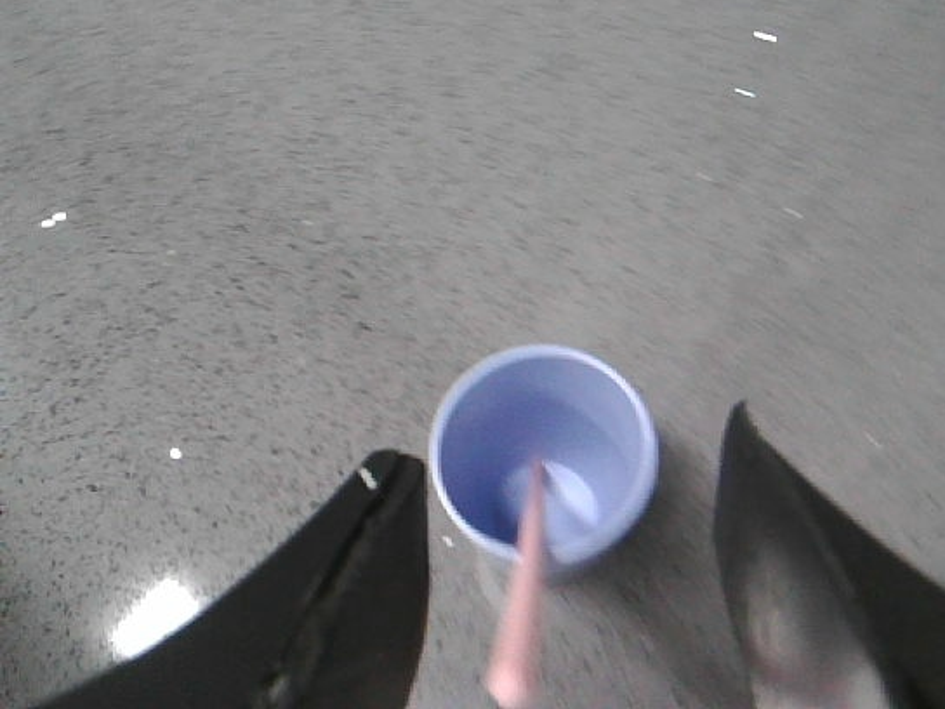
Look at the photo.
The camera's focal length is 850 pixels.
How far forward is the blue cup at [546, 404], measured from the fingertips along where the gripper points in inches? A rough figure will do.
8 inches or so.
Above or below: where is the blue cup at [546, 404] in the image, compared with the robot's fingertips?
The blue cup at [546, 404] appears above the robot's fingertips in the image.
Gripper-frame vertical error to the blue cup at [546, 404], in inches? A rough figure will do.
Go 4 inches down.
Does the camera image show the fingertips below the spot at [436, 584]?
No.
